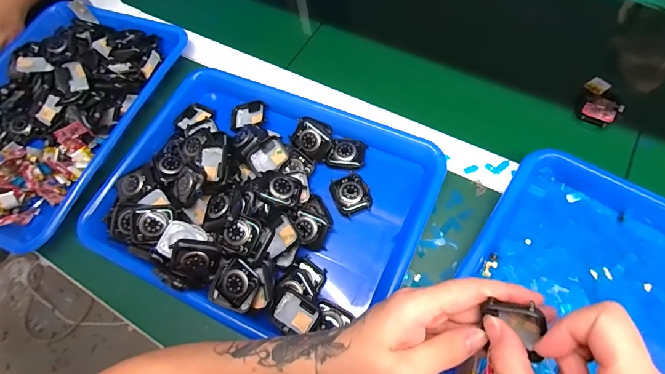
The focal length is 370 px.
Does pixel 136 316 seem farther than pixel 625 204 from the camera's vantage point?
Yes

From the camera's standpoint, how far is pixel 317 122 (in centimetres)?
41.2

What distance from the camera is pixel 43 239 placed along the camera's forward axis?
1.265 feet

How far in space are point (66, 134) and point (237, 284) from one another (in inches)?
10.96

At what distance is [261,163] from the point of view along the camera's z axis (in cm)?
39.9

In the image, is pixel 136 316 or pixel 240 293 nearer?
pixel 240 293

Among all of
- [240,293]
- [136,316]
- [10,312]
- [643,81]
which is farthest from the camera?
[10,312]

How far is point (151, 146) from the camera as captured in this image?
0.430 m

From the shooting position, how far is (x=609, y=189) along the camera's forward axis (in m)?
0.361

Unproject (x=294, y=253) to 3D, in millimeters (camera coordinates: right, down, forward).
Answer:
(-36, 64, 354)

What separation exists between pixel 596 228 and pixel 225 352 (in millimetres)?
355

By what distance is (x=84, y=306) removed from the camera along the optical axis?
106.3 cm

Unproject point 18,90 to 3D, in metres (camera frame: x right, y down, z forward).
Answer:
(-0.410, -0.126, 0.479)

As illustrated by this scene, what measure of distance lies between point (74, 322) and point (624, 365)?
1300 mm

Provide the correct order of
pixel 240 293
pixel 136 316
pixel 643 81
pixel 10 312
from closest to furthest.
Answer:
pixel 240 293 → pixel 136 316 → pixel 643 81 → pixel 10 312

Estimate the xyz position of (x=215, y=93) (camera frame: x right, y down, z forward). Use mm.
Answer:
(-149, -119, 467)

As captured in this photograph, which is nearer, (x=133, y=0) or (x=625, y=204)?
(x=625, y=204)

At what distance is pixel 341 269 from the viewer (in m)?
0.367

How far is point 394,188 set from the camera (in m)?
0.395

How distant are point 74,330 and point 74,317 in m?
0.038

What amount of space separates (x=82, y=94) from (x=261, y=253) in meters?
0.316

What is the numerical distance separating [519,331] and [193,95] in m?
0.421

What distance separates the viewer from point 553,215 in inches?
14.32
